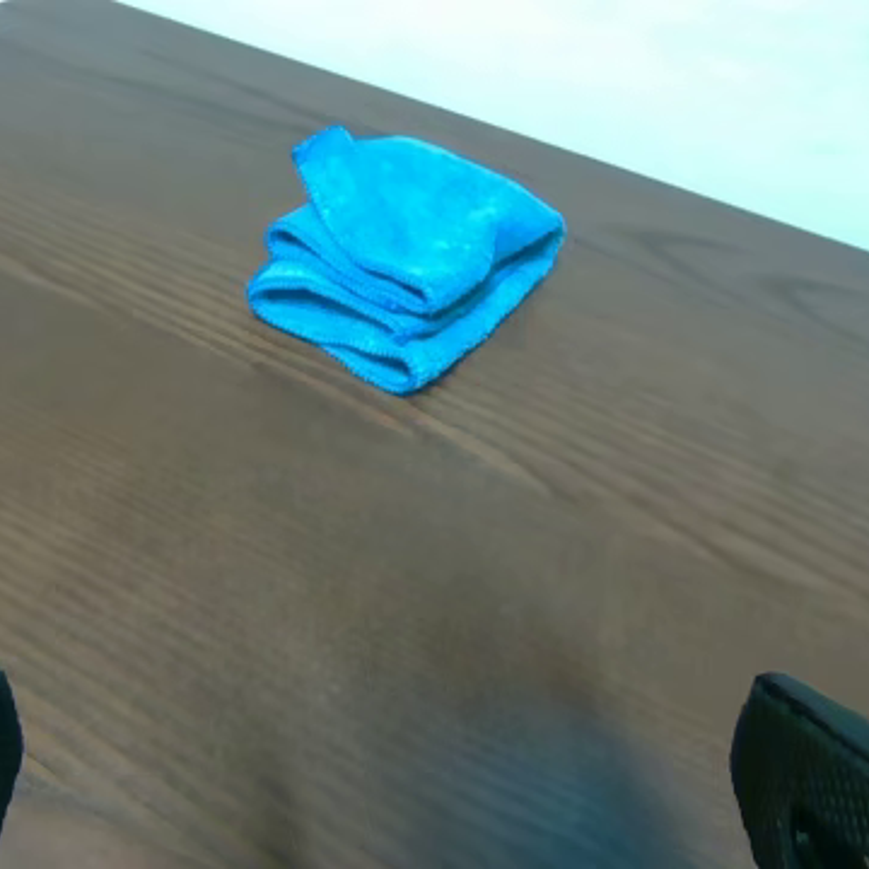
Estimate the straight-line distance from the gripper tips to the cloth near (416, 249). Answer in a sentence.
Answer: The cloth near (416, 249) is located 11.6 in from the end effector's fingertips.
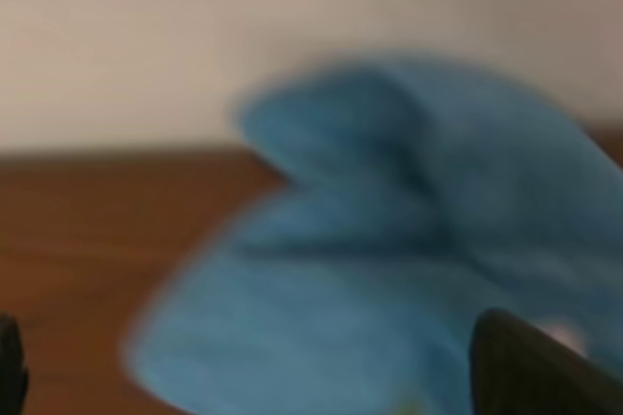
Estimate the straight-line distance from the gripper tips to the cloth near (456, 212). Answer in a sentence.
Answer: The cloth near (456, 212) is located 8.4 in from the end effector's fingertips.
